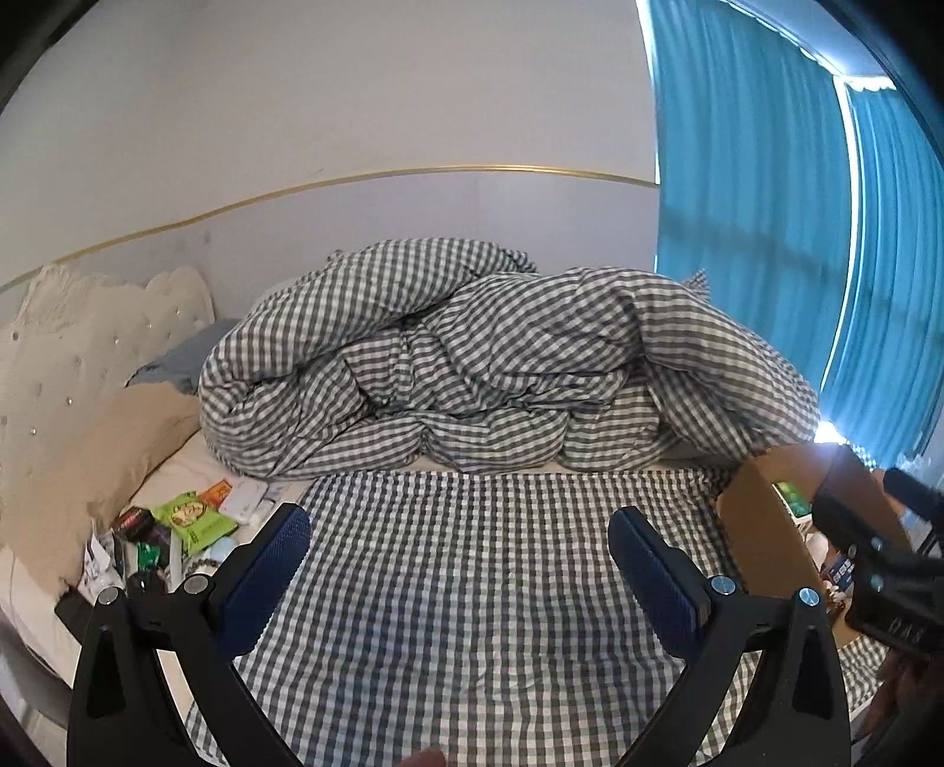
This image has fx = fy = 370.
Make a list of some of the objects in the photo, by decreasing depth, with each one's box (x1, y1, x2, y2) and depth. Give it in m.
1. gray pillow: [127, 319, 238, 395], 0.973 m
2. checkered blanket: [199, 239, 819, 478], 0.569 m
3. orange snack packet: [198, 479, 232, 509], 0.568 m
4. green snack bag: [151, 492, 238, 556], 0.455 m
5. checkered blanket: [236, 470, 734, 767], 0.385 m

